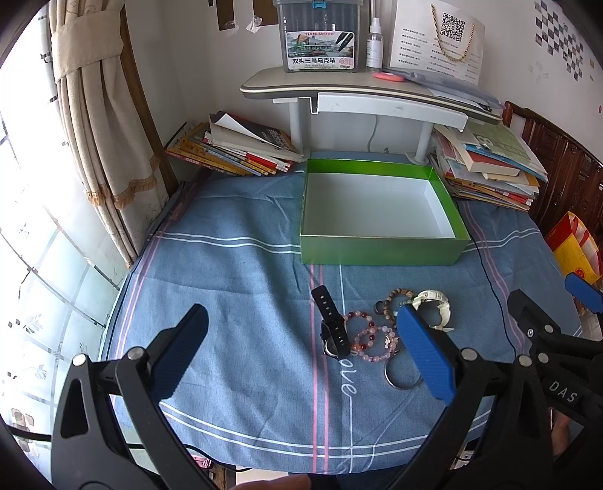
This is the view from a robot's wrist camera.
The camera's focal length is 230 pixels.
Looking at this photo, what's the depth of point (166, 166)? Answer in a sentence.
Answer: The z-distance from the camera to point (166, 166) is 45.3 cm.
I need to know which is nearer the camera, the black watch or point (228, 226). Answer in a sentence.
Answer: Between the black watch and point (228, 226), the lens is nearest to the black watch.
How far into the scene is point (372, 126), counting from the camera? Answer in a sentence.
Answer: The camera sees point (372, 126) at a depth of 57.9 cm.
